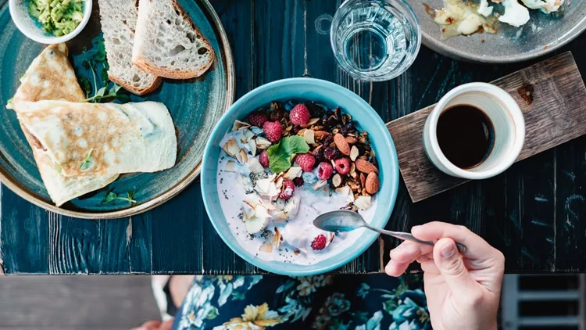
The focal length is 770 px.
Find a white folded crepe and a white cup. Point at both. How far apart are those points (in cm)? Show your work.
White folded crepe: pixel (101, 135), depth ≈ 65.4 cm
White cup: pixel (500, 123), depth ≈ 63.5 cm
Offset across the image ≈ 33.6 cm
Depth offset = 65.4 - 63.5 = 1.9 cm
Straight-line distance = sqrt(offset across the image^2 + depth offset^2) = sqrt(33.6^2 + 1.9^2) = 33.7 cm
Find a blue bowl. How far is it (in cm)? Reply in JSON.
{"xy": [330, 100], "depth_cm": 63.7}
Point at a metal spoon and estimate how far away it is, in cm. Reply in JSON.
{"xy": [359, 222], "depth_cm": 61.6}
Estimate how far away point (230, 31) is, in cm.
66.7
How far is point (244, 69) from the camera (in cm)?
66.6
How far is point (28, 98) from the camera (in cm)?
65.2
